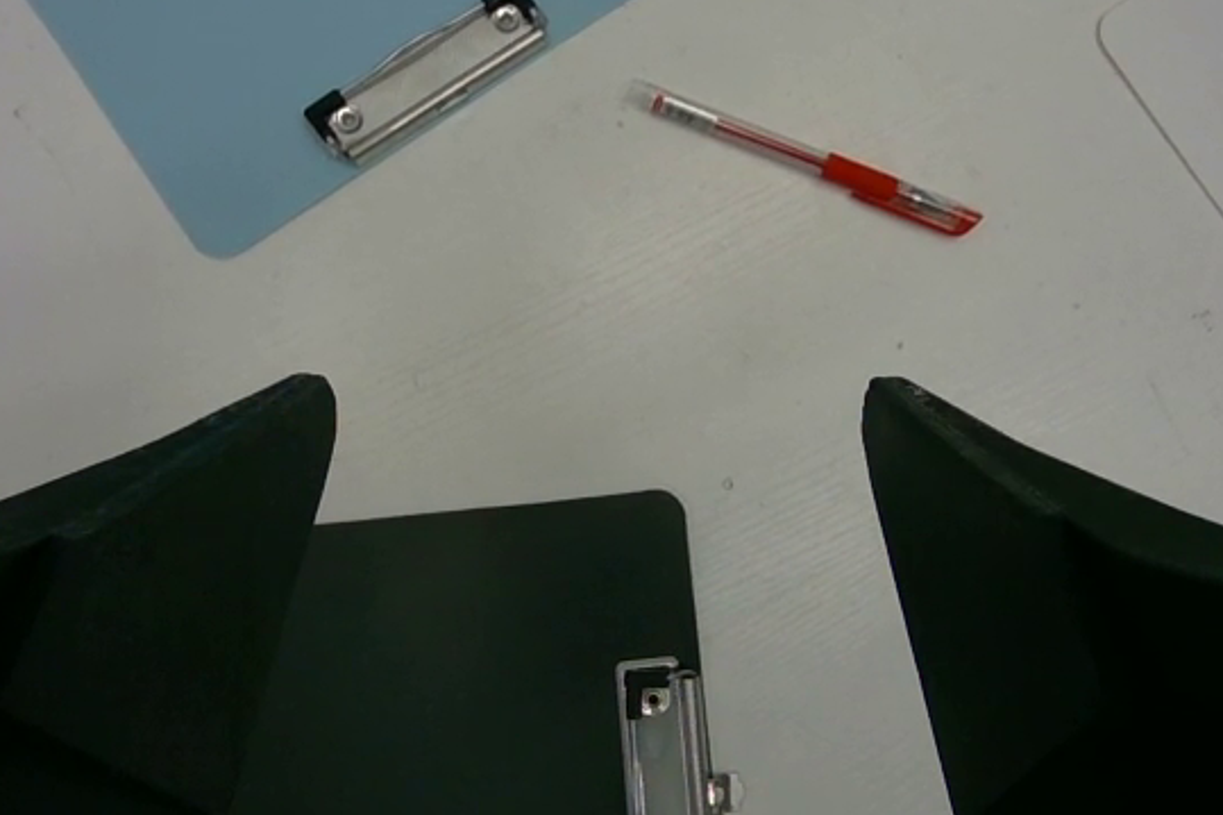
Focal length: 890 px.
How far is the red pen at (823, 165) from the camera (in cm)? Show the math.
Real span ≈ 14.4 cm
Endpoints: (634, 87), (971, 226)
Span in pixels = sqrt((971 - 634)^2 + (226 - 87)^2) = 365 px
Depth = focal length * real span / span in pixels = 890 * 14.4 / 365 = 35.1 cm
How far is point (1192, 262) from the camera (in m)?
0.360
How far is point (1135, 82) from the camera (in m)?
0.369
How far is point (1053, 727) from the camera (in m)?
0.085
